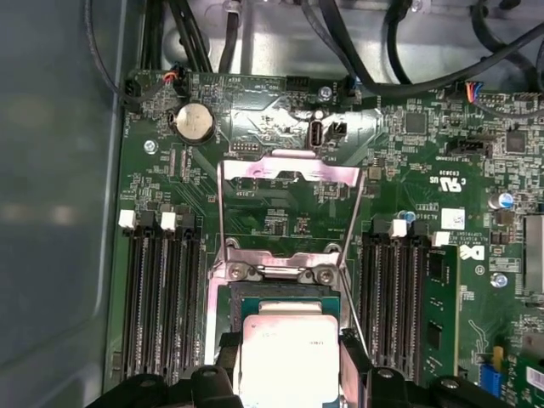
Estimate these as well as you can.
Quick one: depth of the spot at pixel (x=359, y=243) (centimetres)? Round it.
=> 18
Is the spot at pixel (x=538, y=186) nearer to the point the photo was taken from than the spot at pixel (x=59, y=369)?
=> No
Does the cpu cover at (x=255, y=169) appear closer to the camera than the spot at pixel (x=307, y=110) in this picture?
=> Yes
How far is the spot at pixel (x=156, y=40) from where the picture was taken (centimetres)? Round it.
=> 20
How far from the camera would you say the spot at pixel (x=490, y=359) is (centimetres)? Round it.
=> 18
